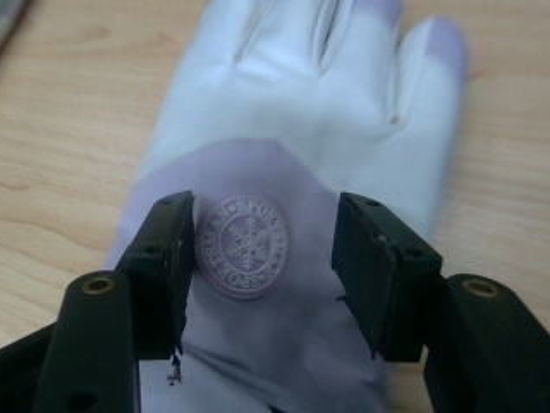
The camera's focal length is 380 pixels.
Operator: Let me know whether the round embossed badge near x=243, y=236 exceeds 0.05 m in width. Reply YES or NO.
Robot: NO.
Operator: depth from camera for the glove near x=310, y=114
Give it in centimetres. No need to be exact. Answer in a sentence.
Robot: The range from the camera to the glove near x=310, y=114 is 11 cm.
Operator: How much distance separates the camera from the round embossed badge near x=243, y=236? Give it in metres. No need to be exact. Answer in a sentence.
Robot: The round embossed badge near x=243, y=236 has a depth from the camera of 0.10 m.
